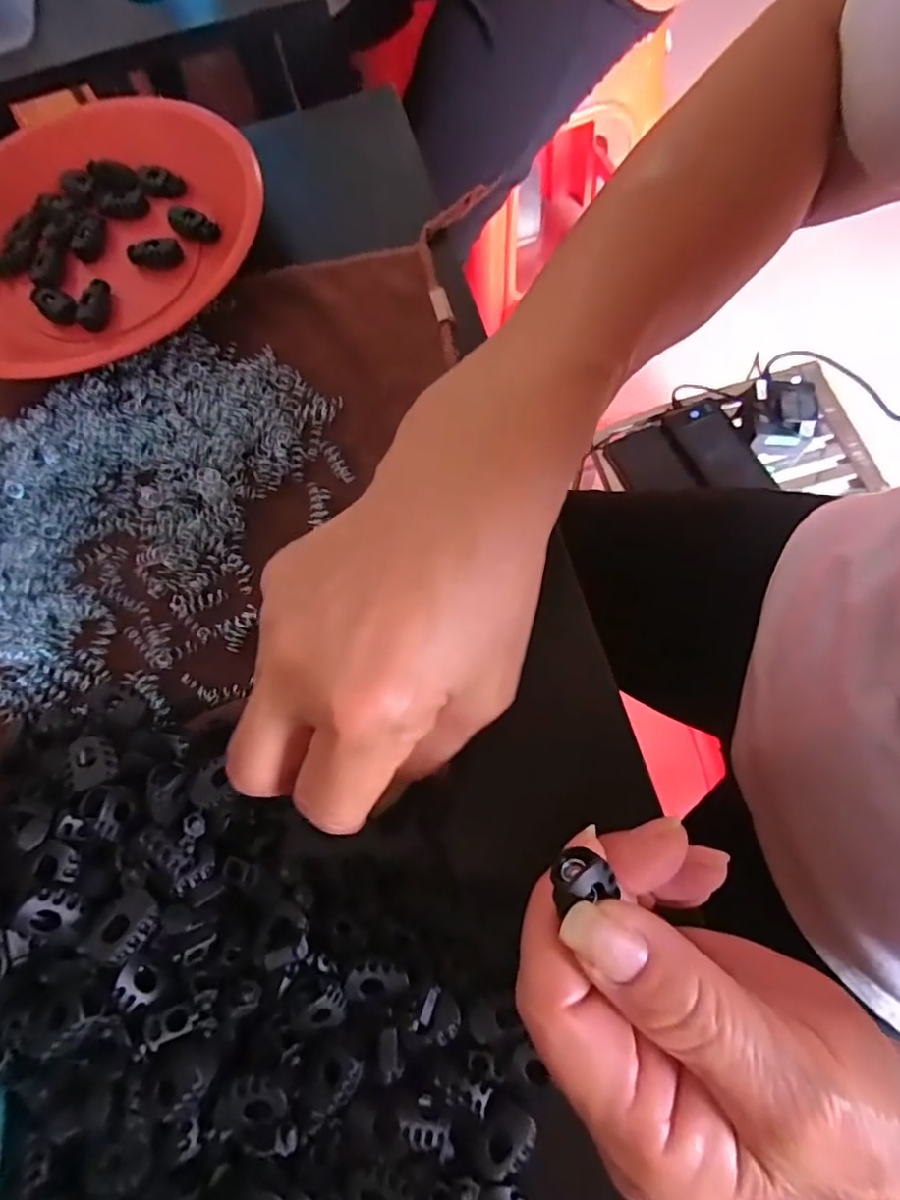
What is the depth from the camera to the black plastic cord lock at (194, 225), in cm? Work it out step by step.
Edge pixels: (167, 215), (221, 236)
True size across the view ≈ 3.2 cm
Size in pixels = √((221 - 167)² + (236 - 215)²) = 58 px
Focal length ≈ 590 px
Distance from the camera = focal length × true size / size in pixels = 590 × 3.2 / 58 = 32.6 cm
